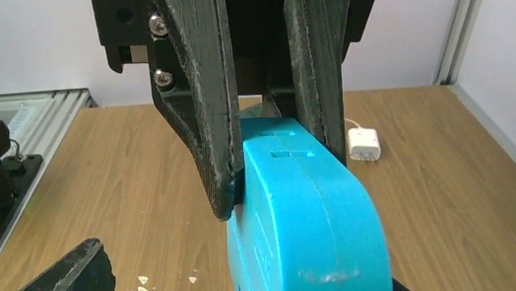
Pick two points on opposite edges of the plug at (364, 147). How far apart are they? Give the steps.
Actual size ~ 4.7 cm
Opposite edges: (364, 128), (364, 160)
Apparent size = 160 - 128 = 32 px
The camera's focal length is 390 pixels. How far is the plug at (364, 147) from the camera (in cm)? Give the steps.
Distance from the camera = focal length * actual size / apparent size = 390 * 4.7 / 32 = 57.3 cm
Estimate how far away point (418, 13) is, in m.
0.682
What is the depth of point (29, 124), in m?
0.734
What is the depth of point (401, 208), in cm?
49.2
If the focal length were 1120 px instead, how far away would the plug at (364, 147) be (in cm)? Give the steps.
Distance from the camera = focal length * actual size / apparent size = 1120 * 4.7 / 32 = 164.5 cm
